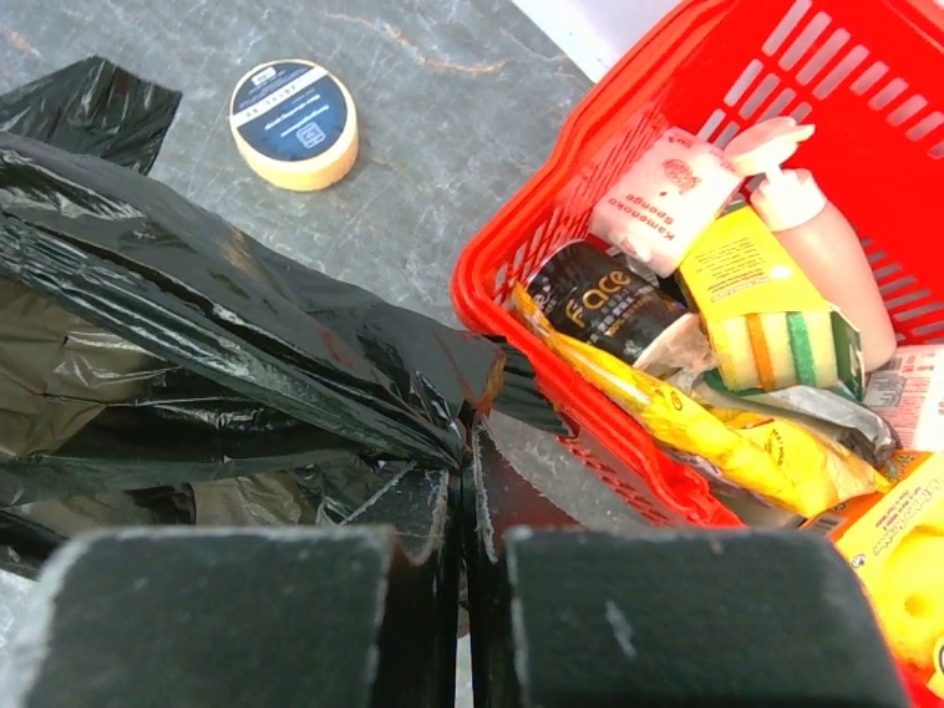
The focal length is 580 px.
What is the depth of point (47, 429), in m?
0.14
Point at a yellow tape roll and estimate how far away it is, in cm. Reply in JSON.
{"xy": [292, 114], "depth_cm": 48.4}
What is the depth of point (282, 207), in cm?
50.9
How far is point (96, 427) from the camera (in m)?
0.14
